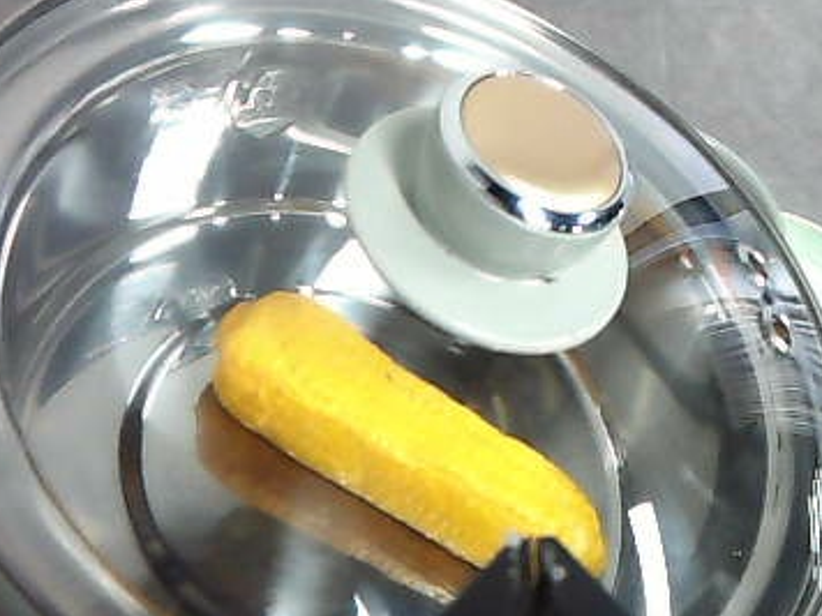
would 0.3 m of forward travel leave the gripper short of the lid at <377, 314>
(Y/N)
N
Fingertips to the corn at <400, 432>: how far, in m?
0.175 m
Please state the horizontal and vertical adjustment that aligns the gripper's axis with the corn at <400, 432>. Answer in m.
Left 0.039 m / down 0.054 m
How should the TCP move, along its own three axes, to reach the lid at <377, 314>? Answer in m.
Left 0.050 m / down 0.032 m / forward 0.205 m
